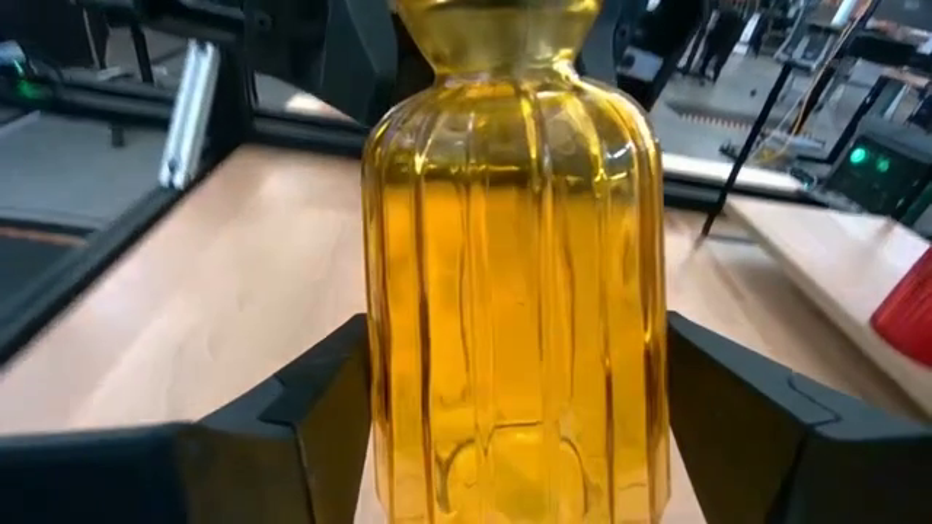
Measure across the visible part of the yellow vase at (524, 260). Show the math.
Physical size ≈ 5.5 cm
Edges: (367, 265), (661, 257)
Size in the image = √((661 - 367)² + (265 - 257)²) = 294 px
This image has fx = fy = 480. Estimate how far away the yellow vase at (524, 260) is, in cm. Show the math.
Distance = focal length × physical size / size in the image = 480 × 5.5 / 294 = 9.0 cm
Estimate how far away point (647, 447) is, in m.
0.09
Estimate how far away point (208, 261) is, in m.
0.34
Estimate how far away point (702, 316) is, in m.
0.38
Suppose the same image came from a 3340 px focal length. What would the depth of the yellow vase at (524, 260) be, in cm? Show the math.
Distance = focal length × physical size / size in the image = 3340 × 5.5 / 294 = 62.5 cm
